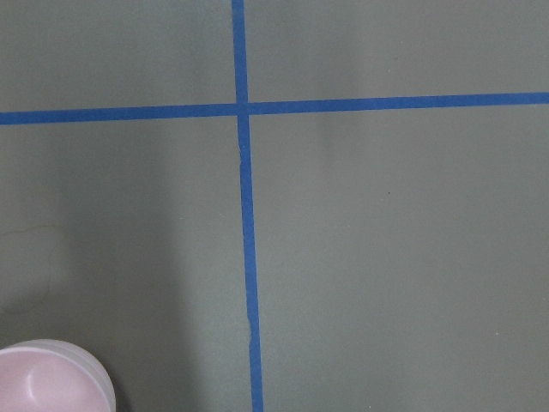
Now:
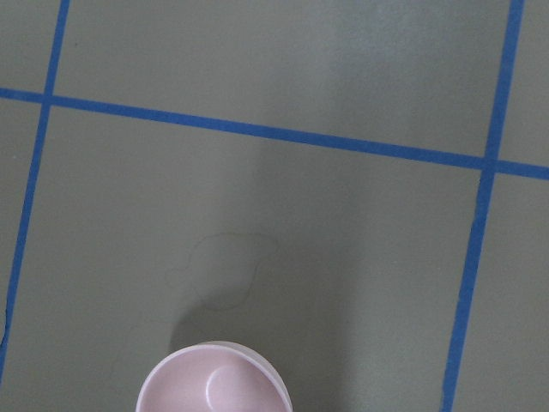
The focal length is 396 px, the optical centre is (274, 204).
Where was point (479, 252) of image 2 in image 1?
[252, 190]
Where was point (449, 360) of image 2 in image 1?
[249, 291]
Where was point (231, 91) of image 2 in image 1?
out of view
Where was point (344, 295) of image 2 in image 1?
[142, 261]
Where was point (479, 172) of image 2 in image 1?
[235, 117]
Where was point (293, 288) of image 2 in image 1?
[92, 268]
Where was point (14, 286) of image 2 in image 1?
out of view
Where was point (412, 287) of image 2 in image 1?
[202, 237]
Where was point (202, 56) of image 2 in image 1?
out of view
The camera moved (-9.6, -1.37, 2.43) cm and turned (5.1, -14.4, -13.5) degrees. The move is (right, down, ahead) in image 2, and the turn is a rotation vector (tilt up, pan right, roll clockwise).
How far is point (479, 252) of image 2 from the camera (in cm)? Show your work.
Same point in image 1: (252, 190)
Lens distortion: small
Corrected for the turn = (252, 190) rotated by (-5.1, 14.4, 13.5) degrees = (351, 232)
Parallax in x = 351 - 479 = -128 px
Pixels from centre = 351 - 274 = 77 px
Depth = (focal length * move right - pixels from centre * move ahead) / parallax = (396 * (-9.6) - 77 * 2.43) / (-128) = (-3801.6 - 187.11) / (-128) = -3988.71 / (-128) = 31.2 cm
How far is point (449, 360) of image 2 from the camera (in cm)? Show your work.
Same point in image 1: (249, 291)
Lens distortion: small
Corrected for the turn = (249, 291) rotated by (-5.1, 14.4, 13.5) degrees = (324, 333)
Parallax in x = 324 - 449 = -125 px
Pixels from centre = 324 - 274 = 50 px
Depth = (focal length * move right - pixels from centre * move ahead) / parallax = (396 * (-9.6) - 50 * 2.43) / (-125) = (-3801.6 - 121.5) / (-125) = -3923.1 / (-125) = 31.4 cm
